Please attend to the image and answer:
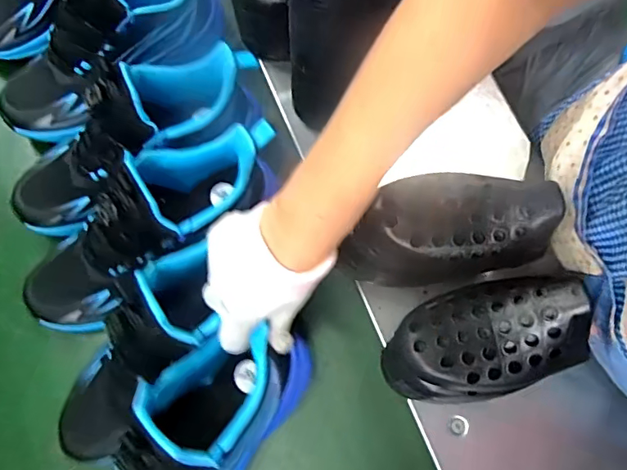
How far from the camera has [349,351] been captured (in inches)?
19.72

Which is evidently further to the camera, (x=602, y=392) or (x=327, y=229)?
(x=602, y=392)

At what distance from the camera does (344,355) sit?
0.500 m

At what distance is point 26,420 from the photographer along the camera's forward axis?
488 millimetres

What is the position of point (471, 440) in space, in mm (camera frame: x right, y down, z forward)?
(155, 202, 491)

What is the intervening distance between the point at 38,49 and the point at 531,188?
1.754 feet

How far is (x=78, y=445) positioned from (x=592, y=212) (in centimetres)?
45.0

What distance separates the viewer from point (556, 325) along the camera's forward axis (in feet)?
1.221

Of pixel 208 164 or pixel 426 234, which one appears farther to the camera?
pixel 208 164

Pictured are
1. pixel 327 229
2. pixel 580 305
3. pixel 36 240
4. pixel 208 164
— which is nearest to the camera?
pixel 327 229

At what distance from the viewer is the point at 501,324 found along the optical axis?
38.5 centimetres

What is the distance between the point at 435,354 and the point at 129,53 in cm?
40.4

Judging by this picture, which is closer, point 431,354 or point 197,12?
point 431,354

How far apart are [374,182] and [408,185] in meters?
0.096

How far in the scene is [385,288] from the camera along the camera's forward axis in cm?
49.6

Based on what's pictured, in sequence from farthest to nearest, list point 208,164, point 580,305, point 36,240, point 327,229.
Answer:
point 36,240 > point 208,164 > point 580,305 > point 327,229

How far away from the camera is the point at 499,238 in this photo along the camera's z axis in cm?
38.0

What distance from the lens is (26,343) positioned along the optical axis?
499 millimetres

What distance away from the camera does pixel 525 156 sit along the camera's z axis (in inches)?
20.79

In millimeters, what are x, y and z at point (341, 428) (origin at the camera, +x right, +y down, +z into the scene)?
(27, 187, 483)

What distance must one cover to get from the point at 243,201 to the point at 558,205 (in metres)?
0.258

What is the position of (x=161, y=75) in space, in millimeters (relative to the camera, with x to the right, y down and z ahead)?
(-144, -151, 474)
